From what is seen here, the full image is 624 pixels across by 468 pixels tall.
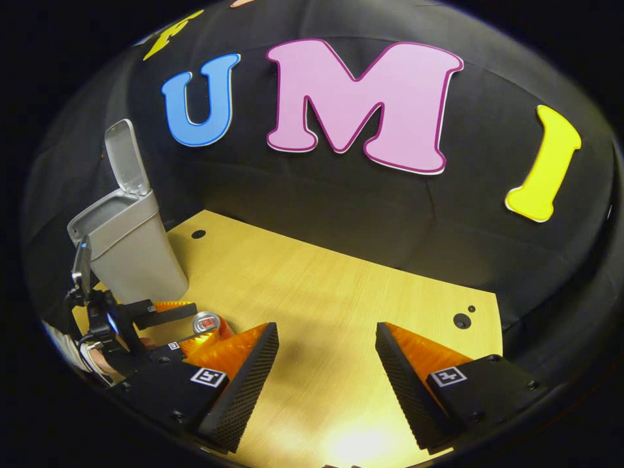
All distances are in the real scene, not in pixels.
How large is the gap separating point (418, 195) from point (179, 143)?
70.4cm

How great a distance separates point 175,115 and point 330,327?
0.783 m

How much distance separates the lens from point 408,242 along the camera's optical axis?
447 mm

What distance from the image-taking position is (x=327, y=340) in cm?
36.5

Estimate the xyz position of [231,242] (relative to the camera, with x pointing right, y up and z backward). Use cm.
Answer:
(-26.1, -2.9, -64.0)

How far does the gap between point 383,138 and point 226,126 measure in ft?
1.218

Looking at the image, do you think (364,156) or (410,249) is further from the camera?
(410,249)

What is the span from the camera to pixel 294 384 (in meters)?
0.281

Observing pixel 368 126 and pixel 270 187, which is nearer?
pixel 368 126

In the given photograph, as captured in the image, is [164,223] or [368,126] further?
[164,223]

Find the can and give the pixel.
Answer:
[206,322]

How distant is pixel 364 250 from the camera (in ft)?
1.755

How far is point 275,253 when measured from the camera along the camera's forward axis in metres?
0.595

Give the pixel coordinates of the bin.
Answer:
(127,250)

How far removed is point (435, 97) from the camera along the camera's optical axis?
216mm

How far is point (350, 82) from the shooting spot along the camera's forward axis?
25.9 cm

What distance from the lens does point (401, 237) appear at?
44.6cm

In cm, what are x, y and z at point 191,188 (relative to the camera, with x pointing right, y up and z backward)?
(-46.3, 20.1, -68.5)

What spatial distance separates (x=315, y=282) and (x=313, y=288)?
0.021 metres
